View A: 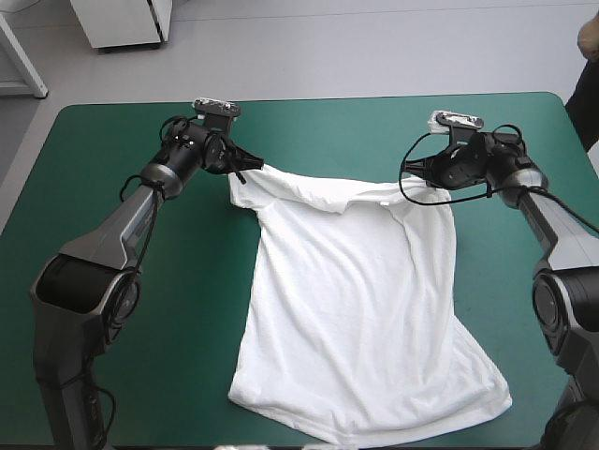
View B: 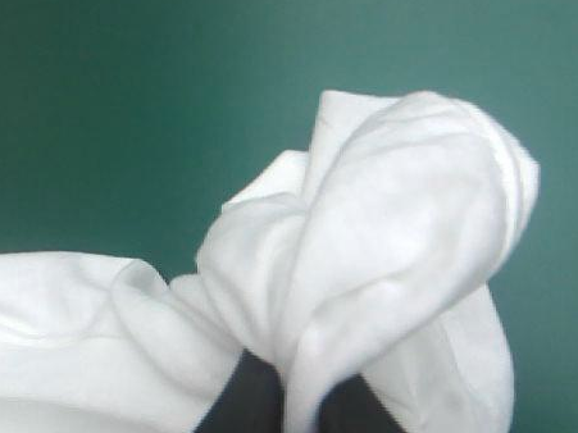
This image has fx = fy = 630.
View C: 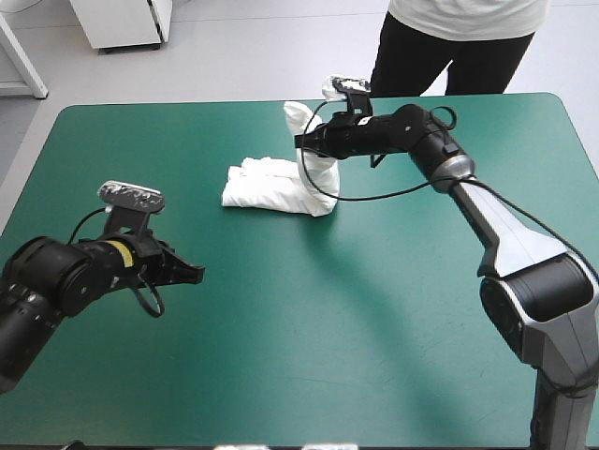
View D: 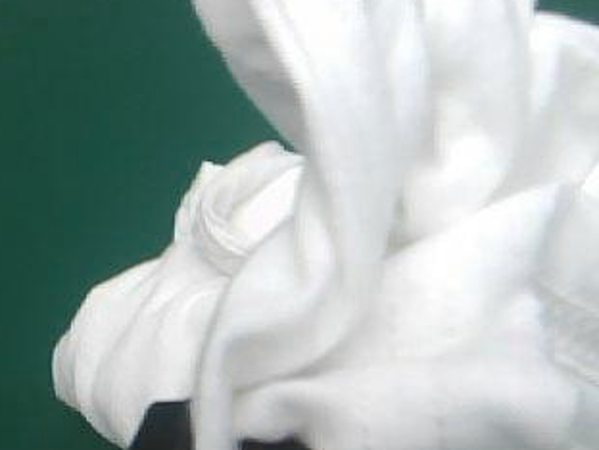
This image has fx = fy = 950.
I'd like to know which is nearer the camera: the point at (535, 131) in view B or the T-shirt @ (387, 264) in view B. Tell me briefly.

The T-shirt @ (387, 264) in view B, it seems.

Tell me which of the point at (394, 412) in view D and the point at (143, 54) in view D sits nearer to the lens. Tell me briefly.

Pretty sure it's the point at (394, 412) in view D.

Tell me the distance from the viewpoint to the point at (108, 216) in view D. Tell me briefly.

Maybe 37.7 cm.

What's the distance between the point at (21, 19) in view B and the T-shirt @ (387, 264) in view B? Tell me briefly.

About 17.6 cm.

